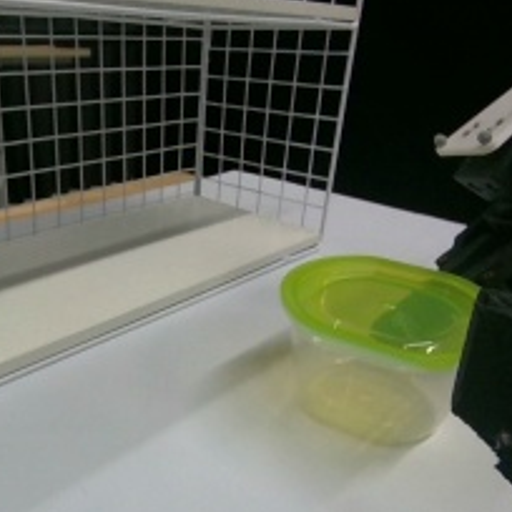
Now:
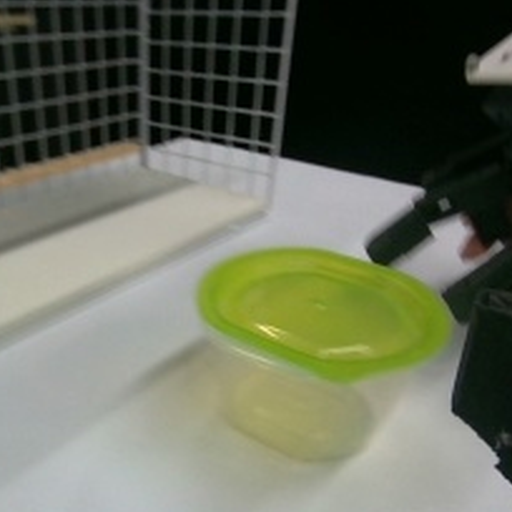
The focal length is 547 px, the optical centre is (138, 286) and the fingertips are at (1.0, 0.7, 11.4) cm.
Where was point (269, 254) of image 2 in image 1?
[345, 260]
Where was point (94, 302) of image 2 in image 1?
[152, 319]
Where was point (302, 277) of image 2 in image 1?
[374, 281]
